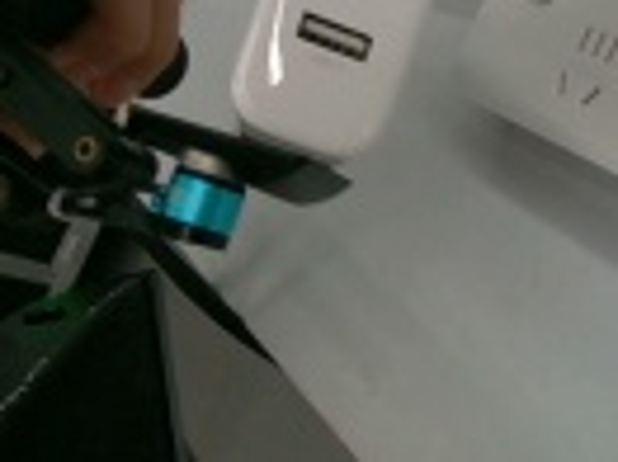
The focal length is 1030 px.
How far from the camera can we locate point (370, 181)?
40.8cm

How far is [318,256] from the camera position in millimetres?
424

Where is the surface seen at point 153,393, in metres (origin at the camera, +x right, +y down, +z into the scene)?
(-0.014, 0.015, 0.101)

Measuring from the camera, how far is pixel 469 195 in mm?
357

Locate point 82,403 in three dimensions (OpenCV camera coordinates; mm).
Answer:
(-17, 14, 87)

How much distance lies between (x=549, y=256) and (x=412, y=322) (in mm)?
66

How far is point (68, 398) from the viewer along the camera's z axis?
0.279 feet

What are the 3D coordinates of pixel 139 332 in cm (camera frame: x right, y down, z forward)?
(-1.5, 0.9, 9.9)

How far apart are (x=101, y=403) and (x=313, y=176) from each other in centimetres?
11.9

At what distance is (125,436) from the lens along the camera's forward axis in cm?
9.4

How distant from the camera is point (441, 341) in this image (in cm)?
34.7

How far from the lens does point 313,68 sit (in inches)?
6.80

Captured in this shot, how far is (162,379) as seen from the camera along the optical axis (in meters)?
0.104

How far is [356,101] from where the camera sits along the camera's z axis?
0.566ft
